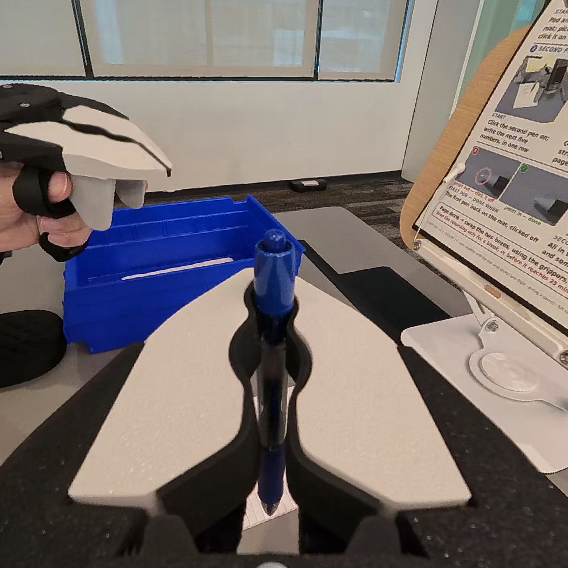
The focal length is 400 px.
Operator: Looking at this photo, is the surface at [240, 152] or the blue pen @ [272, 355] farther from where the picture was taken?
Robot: surface at [240, 152]
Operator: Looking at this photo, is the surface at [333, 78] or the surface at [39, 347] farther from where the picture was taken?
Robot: surface at [333, 78]
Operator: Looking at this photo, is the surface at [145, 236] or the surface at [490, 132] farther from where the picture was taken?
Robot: surface at [145, 236]
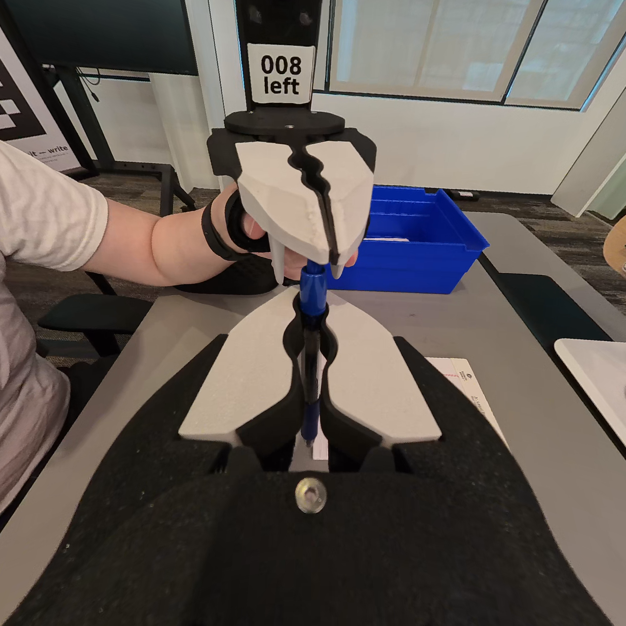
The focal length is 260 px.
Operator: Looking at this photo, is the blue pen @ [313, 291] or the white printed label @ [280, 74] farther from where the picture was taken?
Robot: white printed label
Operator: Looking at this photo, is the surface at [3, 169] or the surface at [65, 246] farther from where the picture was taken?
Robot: surface at [65, 246]
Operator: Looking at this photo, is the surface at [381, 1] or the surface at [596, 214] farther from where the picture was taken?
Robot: surface at [596, 214]
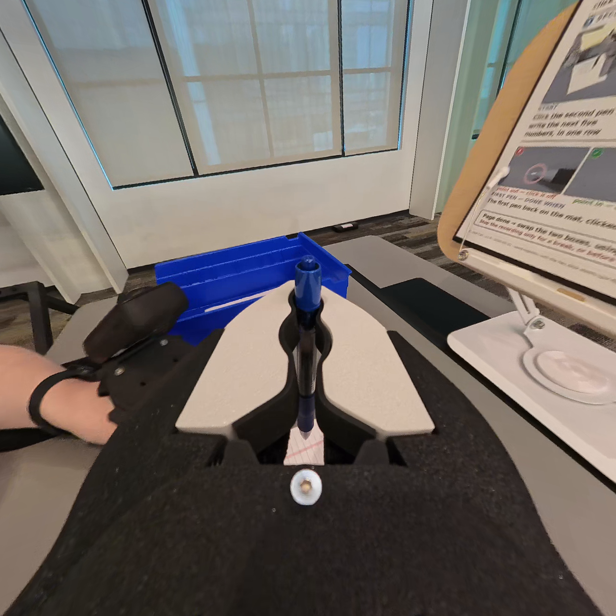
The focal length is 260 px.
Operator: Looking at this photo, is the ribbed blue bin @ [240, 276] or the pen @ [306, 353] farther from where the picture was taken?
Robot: ribbed blue bin
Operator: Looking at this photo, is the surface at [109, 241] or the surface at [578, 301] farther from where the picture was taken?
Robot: surface at [109, 241]
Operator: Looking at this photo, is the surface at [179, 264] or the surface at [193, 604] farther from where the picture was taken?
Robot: surface at [179, 264]
